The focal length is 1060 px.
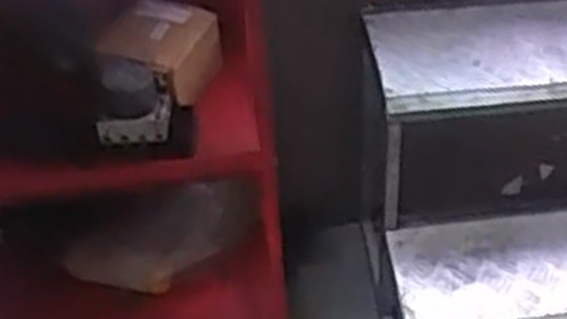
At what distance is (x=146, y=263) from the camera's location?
1583mm

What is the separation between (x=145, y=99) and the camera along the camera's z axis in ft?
4.656

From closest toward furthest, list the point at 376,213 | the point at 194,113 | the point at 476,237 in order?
the point at 194,113
the point at 476,237
the point at 376,213

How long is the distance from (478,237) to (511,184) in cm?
44.6

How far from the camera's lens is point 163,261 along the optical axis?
1558 millimetres

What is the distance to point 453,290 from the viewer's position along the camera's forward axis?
153.6 cm

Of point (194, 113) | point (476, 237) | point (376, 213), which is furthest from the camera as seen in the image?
point (376, 213)

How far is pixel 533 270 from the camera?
5.134 ft

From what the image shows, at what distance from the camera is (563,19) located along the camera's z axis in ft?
5.247

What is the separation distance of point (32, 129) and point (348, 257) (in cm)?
69.3

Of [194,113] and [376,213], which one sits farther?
[376,213]

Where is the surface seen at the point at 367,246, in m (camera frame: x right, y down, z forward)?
(0.151, 0.157, 1.900)

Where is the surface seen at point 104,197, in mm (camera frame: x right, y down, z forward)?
(-247, 53, 1491)

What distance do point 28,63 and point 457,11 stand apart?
2.020 ft

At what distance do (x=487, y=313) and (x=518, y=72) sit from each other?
1.153 feet

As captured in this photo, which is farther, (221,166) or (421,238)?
(421,238)

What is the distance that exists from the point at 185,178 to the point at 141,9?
0.807ft

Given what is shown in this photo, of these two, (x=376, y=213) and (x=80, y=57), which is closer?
(x=80, y=57)

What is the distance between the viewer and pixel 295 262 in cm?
203.0

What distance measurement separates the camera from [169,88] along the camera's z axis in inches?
56.51

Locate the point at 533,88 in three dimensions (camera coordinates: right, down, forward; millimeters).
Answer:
(357, -102, 1491)

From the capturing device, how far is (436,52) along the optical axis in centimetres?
153.3

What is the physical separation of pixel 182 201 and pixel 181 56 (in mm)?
200
